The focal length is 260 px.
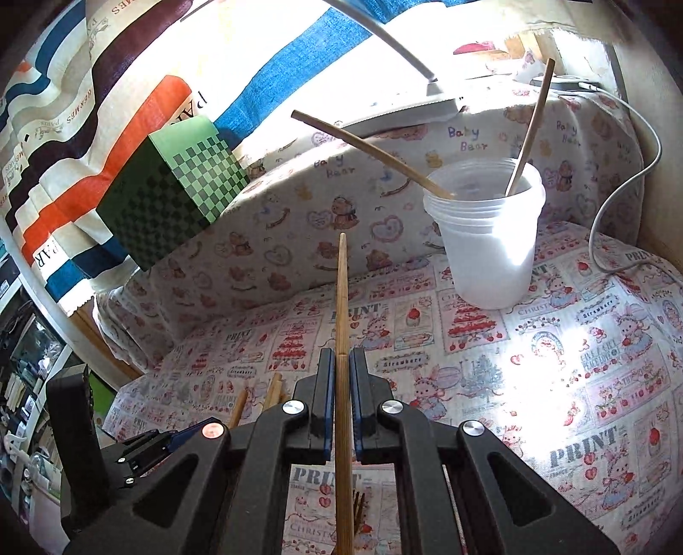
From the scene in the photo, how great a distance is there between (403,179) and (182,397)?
377 millimetres

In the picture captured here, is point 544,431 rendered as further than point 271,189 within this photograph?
No

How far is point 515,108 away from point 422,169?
12.1 cm

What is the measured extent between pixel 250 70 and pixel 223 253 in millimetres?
261

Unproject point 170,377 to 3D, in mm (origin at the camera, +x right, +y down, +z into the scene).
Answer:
(-280, 145, 343)

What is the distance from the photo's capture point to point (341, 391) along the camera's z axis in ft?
0.33

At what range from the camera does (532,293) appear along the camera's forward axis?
18.5 cm

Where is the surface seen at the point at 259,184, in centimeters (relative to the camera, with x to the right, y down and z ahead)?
(-10.0, -12.5, 28.9)

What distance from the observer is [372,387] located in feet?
0.30

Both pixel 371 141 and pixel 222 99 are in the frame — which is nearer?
pixel 371 141

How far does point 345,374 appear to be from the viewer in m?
0.11

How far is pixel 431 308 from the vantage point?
0.23 metres

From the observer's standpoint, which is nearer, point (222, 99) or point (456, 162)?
point (456, 162)

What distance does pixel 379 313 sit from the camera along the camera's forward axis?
0.827ft

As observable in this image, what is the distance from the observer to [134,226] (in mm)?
257

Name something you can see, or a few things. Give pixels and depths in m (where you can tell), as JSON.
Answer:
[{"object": "green checkered box", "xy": [179, 188], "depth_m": 0.226}, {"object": "cup", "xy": [491, 248], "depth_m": 0.156}, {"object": "worktop", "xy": [576, 363]}]

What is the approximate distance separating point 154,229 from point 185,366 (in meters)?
0.21

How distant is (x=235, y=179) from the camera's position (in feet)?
1.05
